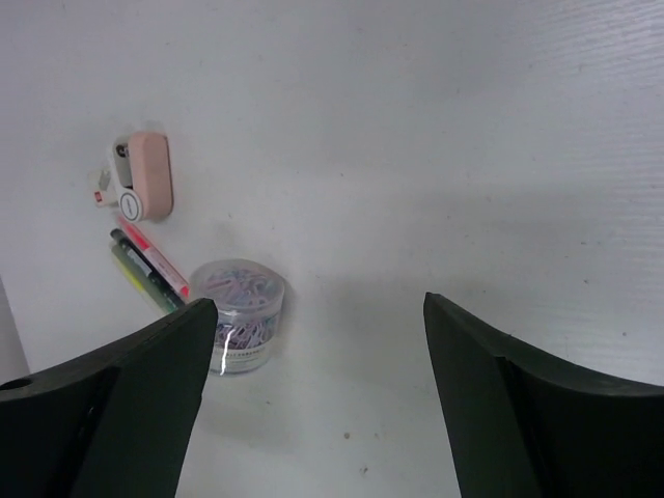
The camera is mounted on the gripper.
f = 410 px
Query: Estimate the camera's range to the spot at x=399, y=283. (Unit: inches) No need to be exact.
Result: 9 inches.
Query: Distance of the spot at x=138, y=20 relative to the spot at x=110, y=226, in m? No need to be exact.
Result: 0.17 metres.
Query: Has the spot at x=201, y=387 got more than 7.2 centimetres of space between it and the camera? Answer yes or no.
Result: Yes.
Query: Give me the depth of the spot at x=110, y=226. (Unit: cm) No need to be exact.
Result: 37 centimetres.
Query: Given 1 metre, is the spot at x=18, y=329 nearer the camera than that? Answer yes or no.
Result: Yes.
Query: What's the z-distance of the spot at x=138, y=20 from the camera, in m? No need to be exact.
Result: 0.29 metres.
